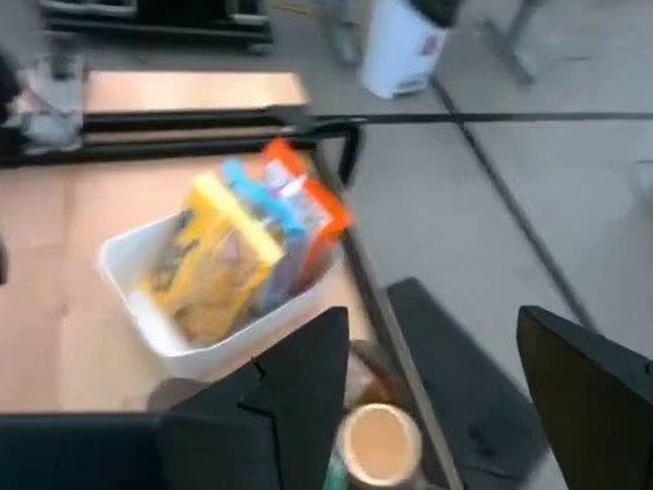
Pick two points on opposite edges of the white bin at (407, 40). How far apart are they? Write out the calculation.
Physical size ~ 36.5 cm
Edges: (369, 39), (434, 63)
Apparent size = sqrt((434 - 369)**2 + (63 - 39)**2) = 69 px
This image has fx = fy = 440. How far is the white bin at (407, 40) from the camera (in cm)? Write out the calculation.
Depth = focal length * physical size / apparent size = 440 * 36.5 / 69 = 232.8 cm
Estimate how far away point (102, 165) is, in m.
0.553
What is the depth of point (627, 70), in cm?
329.1
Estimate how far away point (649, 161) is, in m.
2.575
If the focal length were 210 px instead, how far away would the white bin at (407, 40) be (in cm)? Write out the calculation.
Depth = focal length * physical size / apparent size = 210 * 36.5 / 69 = 111.1 cm
